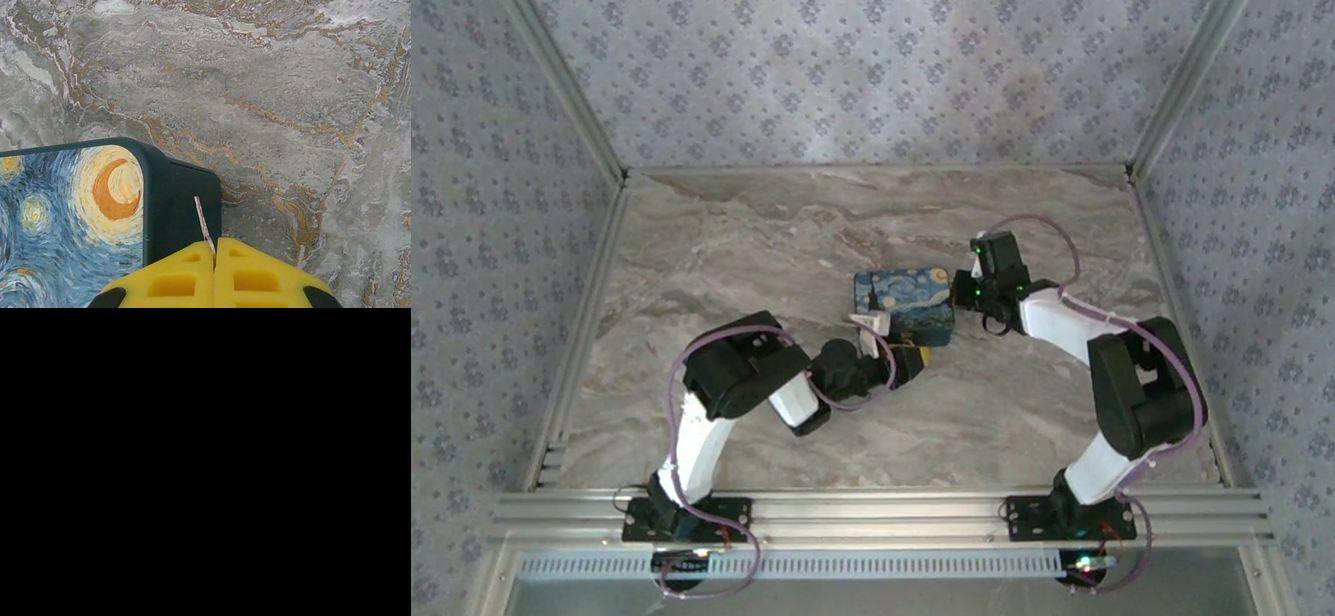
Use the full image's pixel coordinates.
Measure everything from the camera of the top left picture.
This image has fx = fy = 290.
What is the direct line distance between pixel x=60, y=64 and pixel x=213, y=39?
A: 8 cm
B: 13 cm

B: 13 cm

What is the direct line distance between pixel x=166, y=177 and pixel x=300, y=296?
A: 17 cm
B: 10 cm
C: 6 cm
D: 29 cm

C: 6 cm

What is the direct line distance between pixel x=111, y=171 and pixel x=29, y=57?
A: 40 cm
B: 11 cm
C: 21 cm

C: 21 cm

does pixel x=300, y=296 sit closer to the lens than pixel x=111, y=171 does
A: Yes
B: No

A: Yes

i need the depth for pixel x=29, y=57
A: 24 cm
B: 12 cm
C: 46 cm
D: 89 cm

A: 24 cm

What's the depth of pixel x=135, y=11 in this frame?
A: 13 cm
B: 34 cm
C: 55 cm
D: 21 cm

D: 21 cm

Pixel x=60, y=64 — depth?
A: 42 cm
B: 23 cm

B: 23 cm

